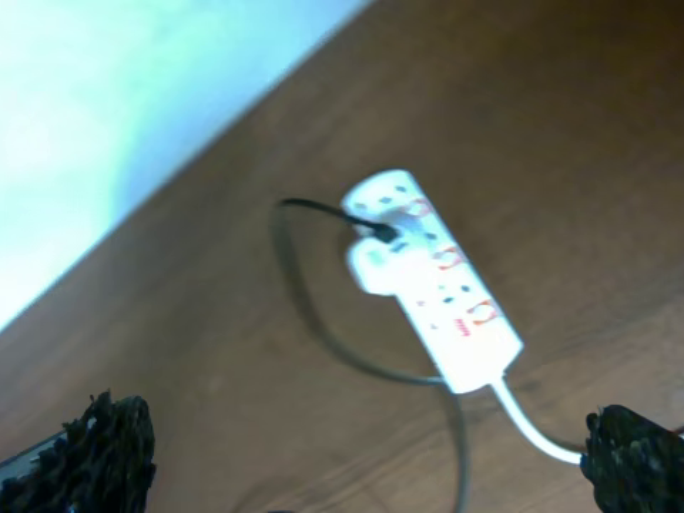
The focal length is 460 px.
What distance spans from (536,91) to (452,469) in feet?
1.117

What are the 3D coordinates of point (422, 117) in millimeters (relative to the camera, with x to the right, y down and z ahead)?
(80, -138, 453)

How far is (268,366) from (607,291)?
1.061 ft

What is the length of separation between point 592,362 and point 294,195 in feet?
1.076

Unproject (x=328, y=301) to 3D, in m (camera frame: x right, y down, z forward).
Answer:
(-0.012, 0.044, 0.461)

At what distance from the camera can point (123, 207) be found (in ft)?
1.982

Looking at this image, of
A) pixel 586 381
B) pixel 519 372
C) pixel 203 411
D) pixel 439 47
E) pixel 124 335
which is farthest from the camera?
pixel 124 335

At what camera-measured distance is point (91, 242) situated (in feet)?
2.064

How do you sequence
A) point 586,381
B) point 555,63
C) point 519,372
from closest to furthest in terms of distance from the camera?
1. point 586,381
2. point 519,372
3. point 555,63

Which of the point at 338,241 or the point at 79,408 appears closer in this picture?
the point at 338,241

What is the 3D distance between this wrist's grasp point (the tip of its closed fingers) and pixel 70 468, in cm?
5.3

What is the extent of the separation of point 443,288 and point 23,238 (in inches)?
19.58

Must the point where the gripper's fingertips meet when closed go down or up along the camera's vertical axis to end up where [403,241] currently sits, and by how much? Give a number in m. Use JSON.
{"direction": "up", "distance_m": 0.047}

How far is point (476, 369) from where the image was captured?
0.363 meters

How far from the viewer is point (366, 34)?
503 mm

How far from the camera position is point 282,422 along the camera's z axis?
45.9cm

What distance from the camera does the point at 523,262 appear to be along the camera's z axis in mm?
385

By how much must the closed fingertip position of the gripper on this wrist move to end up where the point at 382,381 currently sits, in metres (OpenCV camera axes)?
(0.030, 0.079, 0.327)

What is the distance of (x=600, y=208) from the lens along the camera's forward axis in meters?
0.365

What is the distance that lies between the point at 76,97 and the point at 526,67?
1.393 feet

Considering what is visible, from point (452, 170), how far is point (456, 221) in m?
0.050

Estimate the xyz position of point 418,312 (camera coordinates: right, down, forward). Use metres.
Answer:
(0.066, 0.048, 0.392)

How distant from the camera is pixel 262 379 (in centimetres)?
47.8

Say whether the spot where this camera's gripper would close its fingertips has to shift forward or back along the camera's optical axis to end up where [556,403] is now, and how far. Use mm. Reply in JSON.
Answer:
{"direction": "forward", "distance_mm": 259}

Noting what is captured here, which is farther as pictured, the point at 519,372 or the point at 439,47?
the point at 439,47

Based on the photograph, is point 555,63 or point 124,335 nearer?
point 555,63

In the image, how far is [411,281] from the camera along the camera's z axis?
1.294ft
